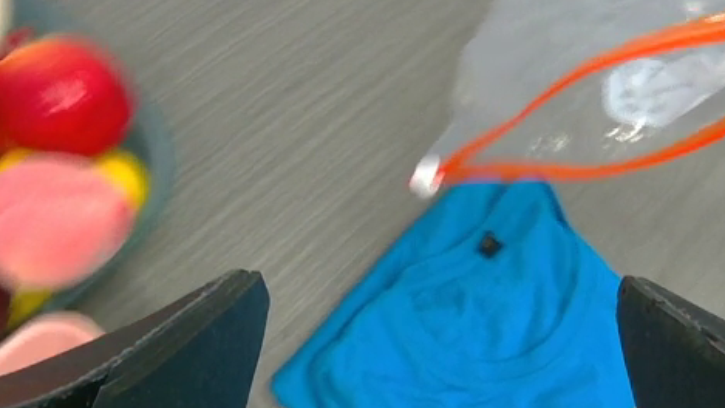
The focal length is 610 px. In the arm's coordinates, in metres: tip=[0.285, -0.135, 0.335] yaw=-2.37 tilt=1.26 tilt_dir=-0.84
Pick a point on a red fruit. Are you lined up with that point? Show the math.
Red fruit: at (61, 99)
Spot straight below the gripper: (386, 397)
Gap right in the picture: about -0.198 m
Gap up in the picture: about 0.151 m
Picture right, in the arm's axes = (cos(yaw), sin(yaw)) = (cos(-2.37), sin(-2.37)) = (-0.717, -0.697)
Picture up, in the arm's axes = (-sin(yaw), cos(yaw)) = (0.697, -0.717)
Move = gap right * picture right + gap up * picture up = -0.198 * (-0.717, -0.697) + 0.151 * (0.697, -0.717) = (0.247, 0.030) m
Goal = tip + move = (0.285, -0.135) + (0.247, 0.030) = (0.532, -0.105) m
Distance to move = sqrt(0.247^2 + 0.030^2) = 0.249 m
Lined up (within 0.02 m)? 0.249 >= 0.02, so no
